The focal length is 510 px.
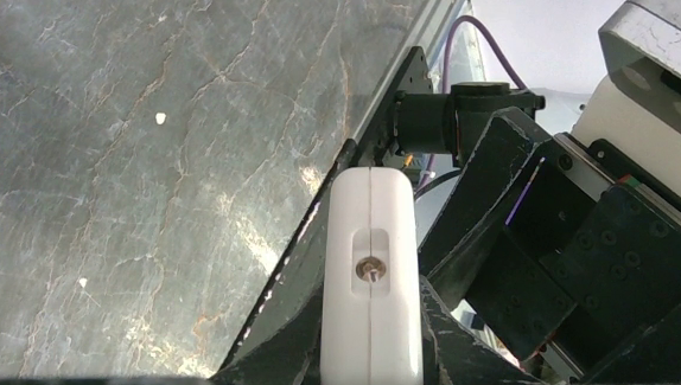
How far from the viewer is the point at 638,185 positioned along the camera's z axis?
0.161 meters

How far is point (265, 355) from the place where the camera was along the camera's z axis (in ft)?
0.283

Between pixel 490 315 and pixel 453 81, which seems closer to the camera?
pixel 490 315

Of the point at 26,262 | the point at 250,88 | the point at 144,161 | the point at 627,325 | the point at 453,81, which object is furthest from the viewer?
the point at 453,81

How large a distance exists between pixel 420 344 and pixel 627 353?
3.91 inches

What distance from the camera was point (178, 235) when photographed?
1.038 ft

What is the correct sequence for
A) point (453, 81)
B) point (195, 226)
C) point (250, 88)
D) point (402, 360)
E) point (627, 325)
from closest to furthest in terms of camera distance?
point (402, 360), point (627, 325), point (195, 226), point (250, 88), point (453, 81)

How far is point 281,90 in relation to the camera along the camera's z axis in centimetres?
39.2

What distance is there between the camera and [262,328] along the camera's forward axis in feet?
1.277

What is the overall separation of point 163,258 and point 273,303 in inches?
4.55

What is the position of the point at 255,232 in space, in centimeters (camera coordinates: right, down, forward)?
(-6.1, 3.0, 37.7)

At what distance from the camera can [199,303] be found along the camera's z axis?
0.335 meters

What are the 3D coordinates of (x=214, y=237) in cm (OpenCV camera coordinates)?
(-8.2, 3.0, 34.1)

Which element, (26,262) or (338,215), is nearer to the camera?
(338,215)

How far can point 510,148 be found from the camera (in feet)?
0.563

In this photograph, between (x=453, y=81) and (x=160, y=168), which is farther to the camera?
(x=453, y=81)

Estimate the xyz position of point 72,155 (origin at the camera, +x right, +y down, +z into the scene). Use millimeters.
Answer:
(-129, -17, 258)

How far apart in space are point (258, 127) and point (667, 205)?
275 millimetres

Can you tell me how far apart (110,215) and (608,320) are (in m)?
0.241

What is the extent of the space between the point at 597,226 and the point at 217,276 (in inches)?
9.85

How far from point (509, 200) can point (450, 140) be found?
1.123 feet

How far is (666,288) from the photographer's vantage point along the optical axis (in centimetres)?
15.0

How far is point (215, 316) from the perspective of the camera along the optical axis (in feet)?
1.138
